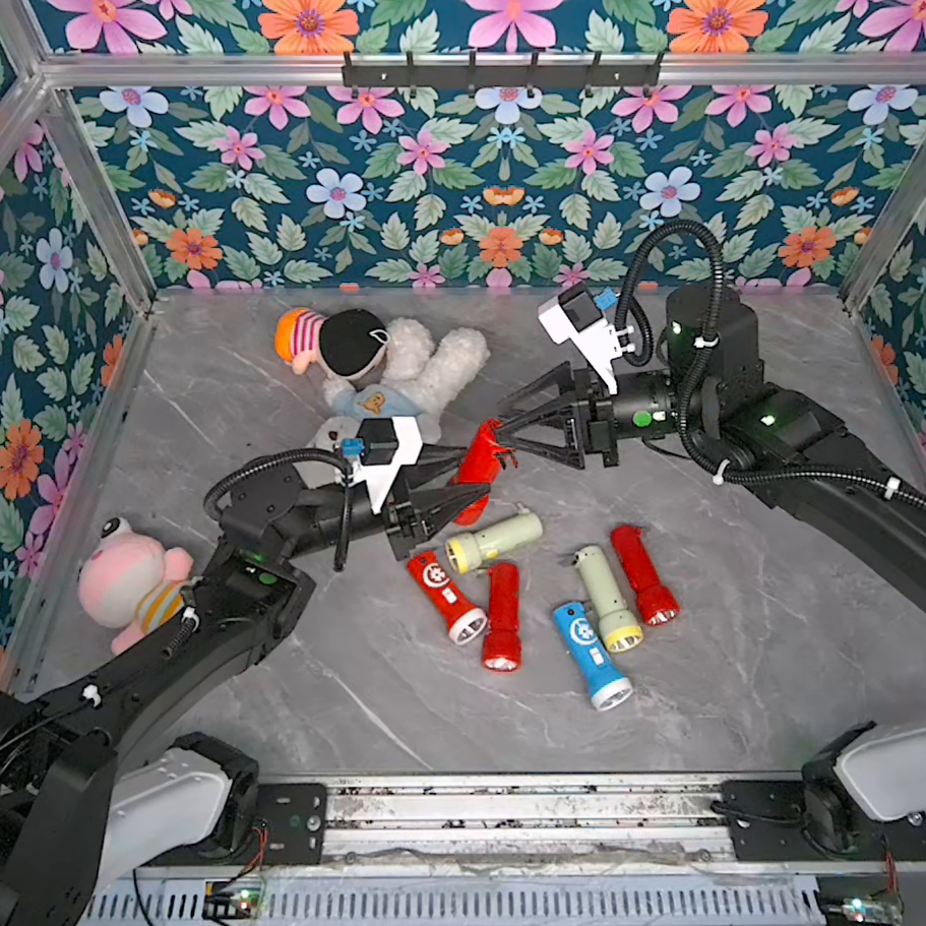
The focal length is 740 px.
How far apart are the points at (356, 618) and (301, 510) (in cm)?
35.5
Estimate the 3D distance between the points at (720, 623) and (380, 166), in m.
0.759
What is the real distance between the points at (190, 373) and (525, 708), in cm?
67.7
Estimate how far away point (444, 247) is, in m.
1.199
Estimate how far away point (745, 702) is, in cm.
83.3
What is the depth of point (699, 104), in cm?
100.7
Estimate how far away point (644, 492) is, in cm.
99.6
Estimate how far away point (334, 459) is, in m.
0.597
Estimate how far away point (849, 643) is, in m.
0.873
